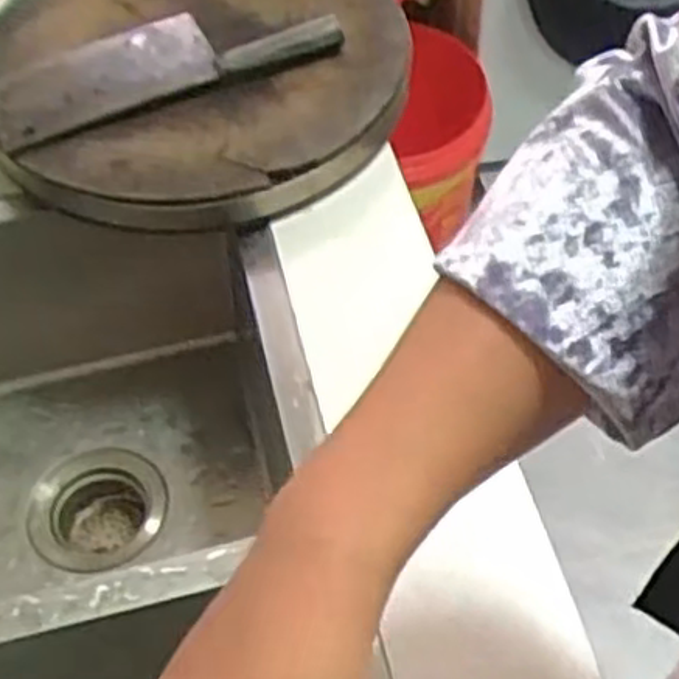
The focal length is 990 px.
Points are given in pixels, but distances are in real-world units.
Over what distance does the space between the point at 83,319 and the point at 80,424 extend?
0.293 ft

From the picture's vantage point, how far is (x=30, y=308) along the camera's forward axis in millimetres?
830

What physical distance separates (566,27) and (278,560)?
1434 millimetres

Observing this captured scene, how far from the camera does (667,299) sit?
12.91 inches

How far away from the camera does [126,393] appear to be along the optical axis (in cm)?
86.8

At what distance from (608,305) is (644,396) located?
3.8cm

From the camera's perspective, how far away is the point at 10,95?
0.762 m

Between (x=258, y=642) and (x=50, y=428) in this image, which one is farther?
(x=50, y=428)

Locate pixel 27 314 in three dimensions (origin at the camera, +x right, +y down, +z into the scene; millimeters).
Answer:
(-257, -21, 833)

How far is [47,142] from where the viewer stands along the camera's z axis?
2.383 ft

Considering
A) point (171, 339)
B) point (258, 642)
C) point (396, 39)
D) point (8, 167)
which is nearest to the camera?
point (258, 642)

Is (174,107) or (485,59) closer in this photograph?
(174,107)

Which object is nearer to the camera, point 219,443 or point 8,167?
point 8,167

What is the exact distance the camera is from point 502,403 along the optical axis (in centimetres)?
32.3

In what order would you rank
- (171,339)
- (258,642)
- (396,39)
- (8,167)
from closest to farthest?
(258,642), (8,167), (396,39), (171,339)

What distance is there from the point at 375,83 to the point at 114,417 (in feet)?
1.165

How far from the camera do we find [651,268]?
323 mm

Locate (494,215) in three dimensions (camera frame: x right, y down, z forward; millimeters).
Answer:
(54, -43, 339)

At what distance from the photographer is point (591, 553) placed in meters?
1.367

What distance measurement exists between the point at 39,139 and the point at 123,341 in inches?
8.41

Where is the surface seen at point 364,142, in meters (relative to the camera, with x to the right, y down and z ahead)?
(0.019, -0.148, 0.740)

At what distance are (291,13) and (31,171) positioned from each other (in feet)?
0.861

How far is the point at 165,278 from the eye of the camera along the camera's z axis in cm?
83.7
